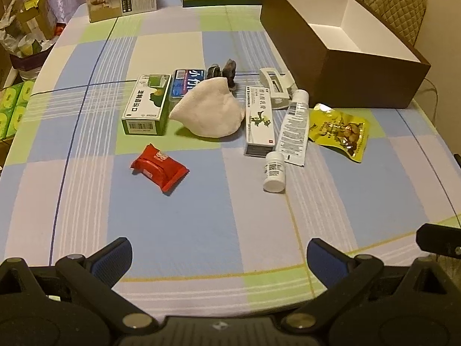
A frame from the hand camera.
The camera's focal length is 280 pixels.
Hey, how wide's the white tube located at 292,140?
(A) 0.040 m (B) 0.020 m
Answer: (A)
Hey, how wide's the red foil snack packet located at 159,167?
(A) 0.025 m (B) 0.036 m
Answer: (B)
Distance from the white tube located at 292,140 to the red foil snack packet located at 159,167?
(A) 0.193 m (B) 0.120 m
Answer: (A)
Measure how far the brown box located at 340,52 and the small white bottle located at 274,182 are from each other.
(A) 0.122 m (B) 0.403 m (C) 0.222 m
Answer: (C)
